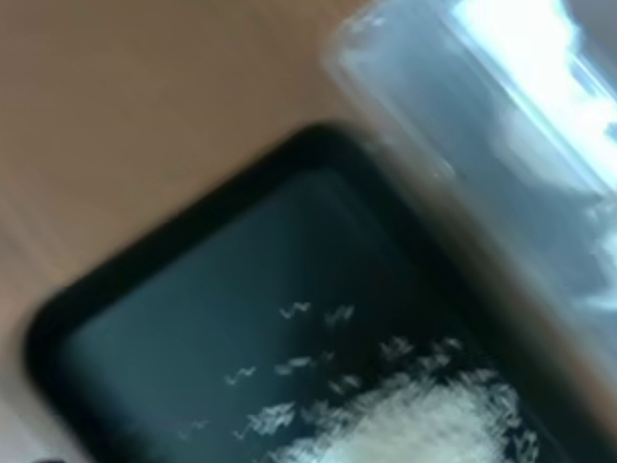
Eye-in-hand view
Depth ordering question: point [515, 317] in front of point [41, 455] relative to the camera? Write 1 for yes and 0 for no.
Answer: 0
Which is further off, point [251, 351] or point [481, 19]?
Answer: point [481, 19]
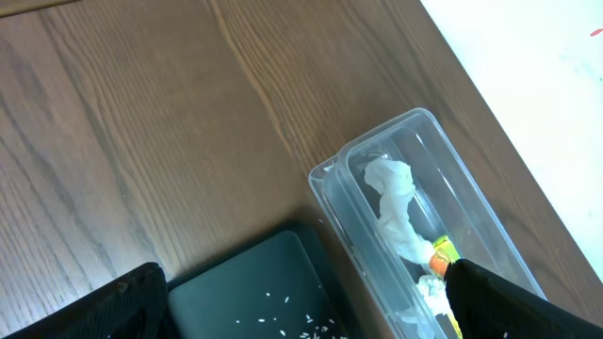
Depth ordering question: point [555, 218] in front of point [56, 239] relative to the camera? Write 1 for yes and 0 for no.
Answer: 0
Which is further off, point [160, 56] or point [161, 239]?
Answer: point [160, 56]
